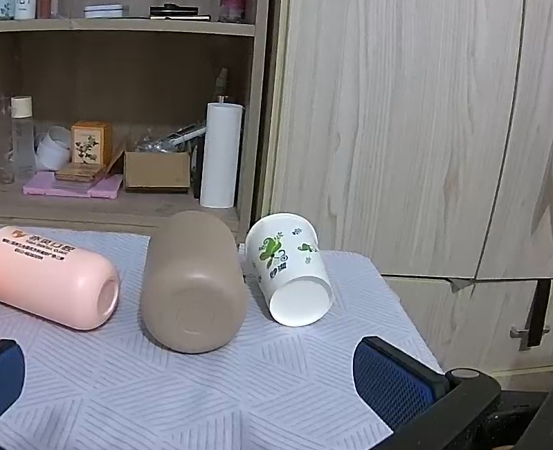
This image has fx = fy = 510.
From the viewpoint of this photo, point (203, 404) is 0.32 m away.
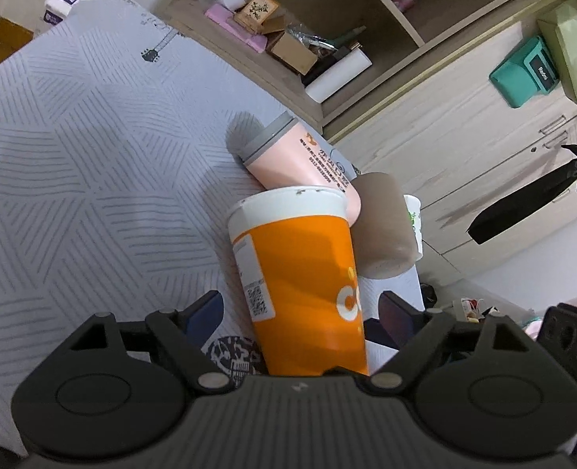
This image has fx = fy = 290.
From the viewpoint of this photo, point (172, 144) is 0.21 m away.
